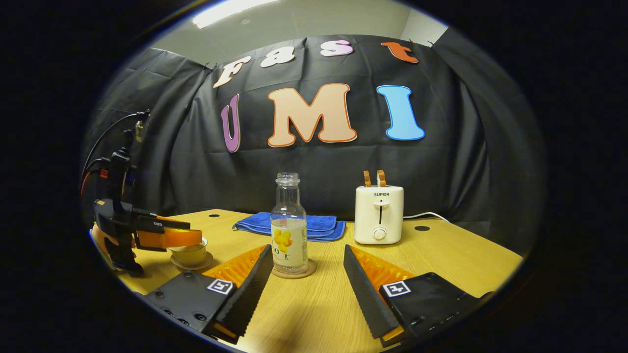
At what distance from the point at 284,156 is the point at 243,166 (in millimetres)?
224

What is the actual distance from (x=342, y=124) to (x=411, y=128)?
270 millimetres

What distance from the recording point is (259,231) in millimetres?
431

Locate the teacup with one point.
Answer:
(188,254)

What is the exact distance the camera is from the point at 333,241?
15.04 inches

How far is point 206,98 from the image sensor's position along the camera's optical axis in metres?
0.78

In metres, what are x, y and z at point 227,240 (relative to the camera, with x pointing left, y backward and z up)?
(0.240, -0.353, -0.187)

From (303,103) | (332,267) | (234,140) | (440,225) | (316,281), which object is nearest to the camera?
(316,281)

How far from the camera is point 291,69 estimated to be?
23.96 inches

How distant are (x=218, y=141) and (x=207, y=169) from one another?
0.19 metres

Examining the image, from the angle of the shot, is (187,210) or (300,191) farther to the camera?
(187,210)

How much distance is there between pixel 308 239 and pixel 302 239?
0.18 meters

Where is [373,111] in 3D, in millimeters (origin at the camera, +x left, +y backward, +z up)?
(-223, -513, 301)

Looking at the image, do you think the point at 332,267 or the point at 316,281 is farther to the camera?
the point at 332,267

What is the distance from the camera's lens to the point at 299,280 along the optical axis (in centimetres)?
20.6

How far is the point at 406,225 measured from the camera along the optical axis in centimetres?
43.6

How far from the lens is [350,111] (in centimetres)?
53.6

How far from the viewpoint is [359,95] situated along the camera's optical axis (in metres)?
0.52
